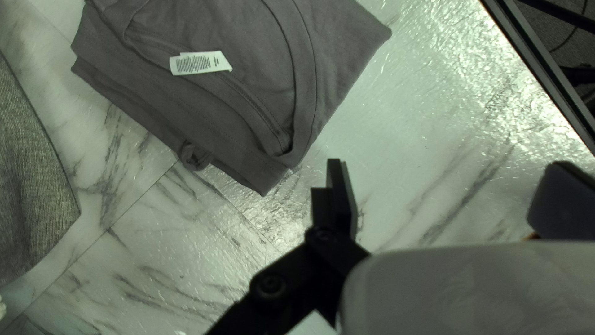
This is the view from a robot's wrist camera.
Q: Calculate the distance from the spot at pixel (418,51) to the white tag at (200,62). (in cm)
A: The distance is about 20.4 cm.
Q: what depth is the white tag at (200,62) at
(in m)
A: 0.303 m, roughly.
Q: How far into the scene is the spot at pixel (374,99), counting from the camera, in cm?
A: That's 33.5 cm.
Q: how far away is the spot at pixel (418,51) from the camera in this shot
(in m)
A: Roughly 0.322 m from the viewpoint.
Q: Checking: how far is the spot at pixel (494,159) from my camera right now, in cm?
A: I'd estimate 34.3 cm.
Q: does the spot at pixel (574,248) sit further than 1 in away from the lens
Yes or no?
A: Yes.
